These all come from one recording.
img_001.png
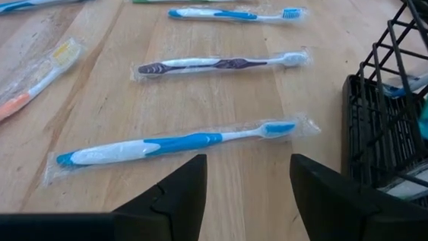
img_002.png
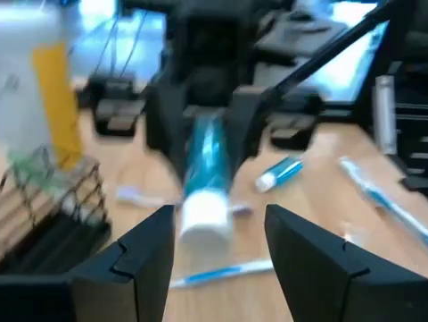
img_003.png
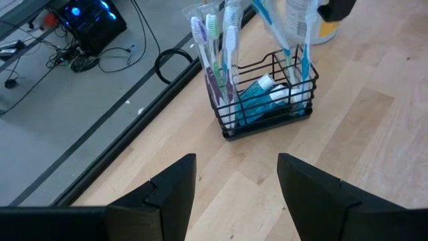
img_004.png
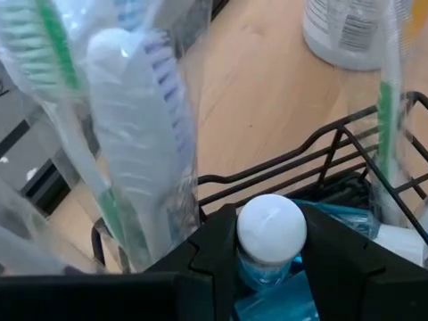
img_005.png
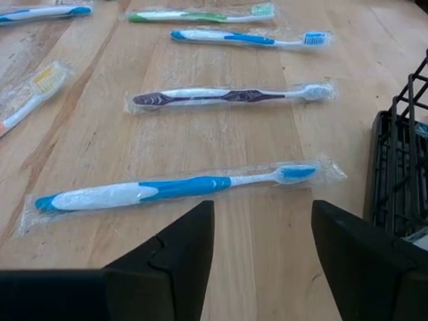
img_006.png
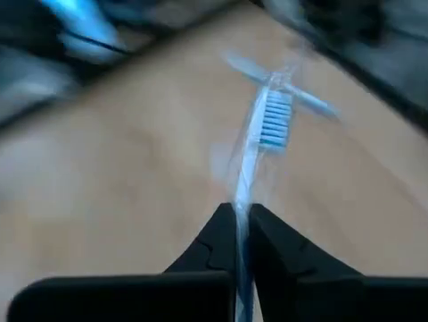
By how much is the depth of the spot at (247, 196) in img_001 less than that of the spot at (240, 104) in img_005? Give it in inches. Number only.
3.5

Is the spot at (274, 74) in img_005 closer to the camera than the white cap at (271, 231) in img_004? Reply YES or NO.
NO.

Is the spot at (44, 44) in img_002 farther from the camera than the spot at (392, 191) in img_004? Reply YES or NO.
YES.

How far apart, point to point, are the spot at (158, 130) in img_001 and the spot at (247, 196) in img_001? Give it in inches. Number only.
3.6

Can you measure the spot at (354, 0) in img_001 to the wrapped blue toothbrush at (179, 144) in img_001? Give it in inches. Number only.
17.6

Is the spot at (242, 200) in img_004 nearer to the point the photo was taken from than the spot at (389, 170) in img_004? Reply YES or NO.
NO.

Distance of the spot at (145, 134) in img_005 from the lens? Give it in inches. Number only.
9.1

